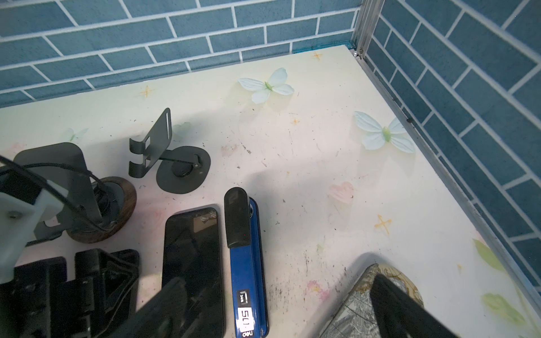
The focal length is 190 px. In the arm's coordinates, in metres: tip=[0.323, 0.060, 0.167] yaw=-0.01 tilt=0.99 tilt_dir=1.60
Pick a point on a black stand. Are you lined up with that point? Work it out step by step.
Black stand: pixel (183, 170)
Spot straight below the gripper: (280, 290)
Offset right in the image ~ -0.152 m
Offset up in the image ~ 0.156 m
Image right, in the arm's axes = (cos(yaw), sin(yaw)) = (cos(-0.01), sin(-0.01)) = (1.000, -0.010)
Image up, in the arm's axes = (-sin(yaw), cos(yaw)) = (0.010, 1.000)
Move = offset right * image right + offset up * image up = -0.152 * (1.000, -0.010) + 0.156 * (0.010, 1.000) = (-0.150, 0.158) m
Goal = tip + move = (0.323, 0.060) + (-0.150, 0.158) = (0.173, 0.218) m
Length of the move = sqrt((-0.150)**2 + 0.158**2) = 0.218 m
Lined up (within 0.02 m)? 0.218 >= 0.02, so no
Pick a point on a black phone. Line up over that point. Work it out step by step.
Black phone: pixel (192, 263)
Spot straight below the gripper: (280, 290)
Offset right in the image ~ -0.109 m
Offset up in the image ~ 0.028 m
Image right, in the arm's axes = (cos(yaw), sin(yaw)) = (cos(-0.01), sin(-0.01)) = (1.000, -0.010)
Image up, in the arm's axes = (-sin(yaw), cos(yaw)) = (0.010, 1.000)
Move = offset right * image right + offset up * image up = -0.109 * (1.000, -0.010) + 0.028 * (0.010, 1.000) = (-0.109, 0.029) m
Goal = tip + move = (0.323, 0.060) + (-0.109, 0.029) = (0.214, 0.089) m
Length of the move = sqrt((-0.109)**2 + 0.029**2) = 0.113 m
Lined up before moving (within 0.02 m)? 0.113 >= 0.02, so no
